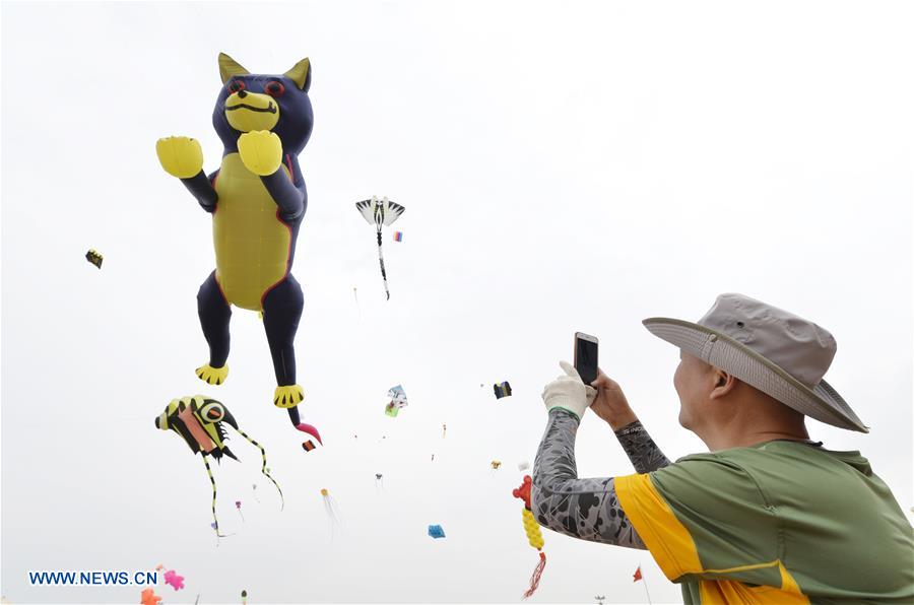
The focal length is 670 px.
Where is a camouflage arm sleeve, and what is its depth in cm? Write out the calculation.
Position in the image: (575, 492)
Endpoints: (542, 437), (608, 543)
Apparent span = sqrt((608 - 542)**2 + (543 - 437)**2) = 125 px
True span ~ 18.4 cm
Depth = focal length * true span / apparent span = 670 * 18.4 / 125 = 98.6 cm
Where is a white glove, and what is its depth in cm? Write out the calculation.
Position in the image: (569, 392)
Endpoints: (552, 381), (589, 406)
Apparent span = sqrt((589 - 552)**2 + (406 - 381)**2) = 45 px
True span ~ 7.9 cm
Depth = focal length * true span / apparent span = 670 * 7.9 / 45 = 117.6 cm
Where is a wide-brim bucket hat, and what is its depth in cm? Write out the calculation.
Position in the image: (766, 354)
Endpoints: (650, 318), (867, 427)
Apparent span = sqrt((867 - 650)**2 + (427 - 318)**2) = 243 px
True span ~ 37.6 cm
Depth = focal length * true span / apparent span = 670 * 37.6 / 243 = 103.7 cm
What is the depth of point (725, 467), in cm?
91.3
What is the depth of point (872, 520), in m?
0.90
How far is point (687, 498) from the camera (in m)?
0.90
